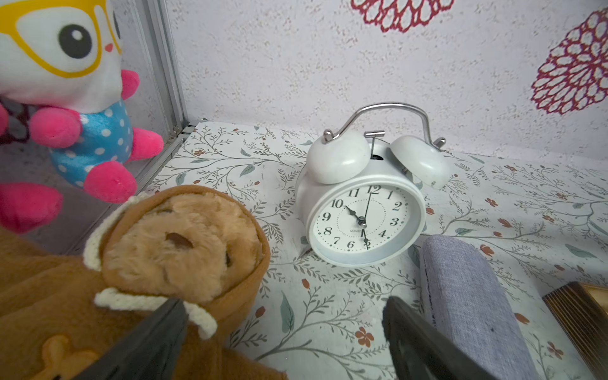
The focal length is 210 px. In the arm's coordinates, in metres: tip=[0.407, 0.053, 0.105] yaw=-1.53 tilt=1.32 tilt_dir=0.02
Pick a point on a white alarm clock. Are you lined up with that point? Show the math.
White alarm clock: at (359, 198)
Going straight down, the gripper lands at: (281, 364)
Gap right in the picture ~ 0.060 m
Gap up in the picture ~ 0.087 m
Picture right, in the arm's axes = (cos(yaw), sin(yaw)) = (cos(-1.53), sin(-1.53)) = (0.041, -0.999)
Picture up, in the arm's axes = (-sin(yaw), cos(yaw)) = (0.999, 0.041)
Move = gap right * picture right + gap up * picture up = 0.060 * (0.041, -0.999) + 0.087 * (0.999, 0.041) = (0.089, -0.056) m
New position = tip + move = (0.407, 0.053) + (0.089, -0.056) = (0.496, -0.003) m
Distance to move = sqrt(0.089**2 + (-0.056)**2) = 0.105 m
Lined up (within 0.02 m)? 0.105 >= 0.02, so no
